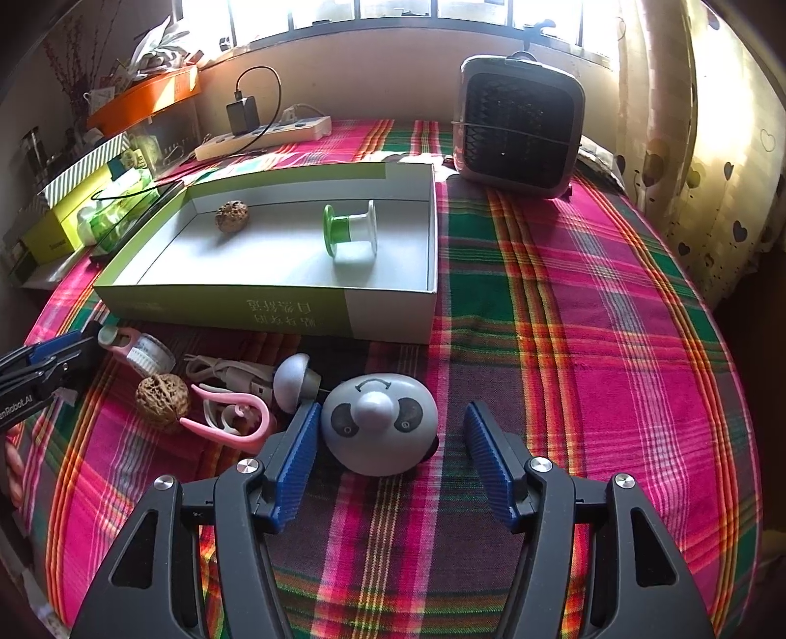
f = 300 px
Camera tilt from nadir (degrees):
40 degrees
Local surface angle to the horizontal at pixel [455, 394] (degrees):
0 degrees
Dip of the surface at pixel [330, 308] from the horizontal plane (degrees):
90 degrees
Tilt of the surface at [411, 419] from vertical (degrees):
68 degrees
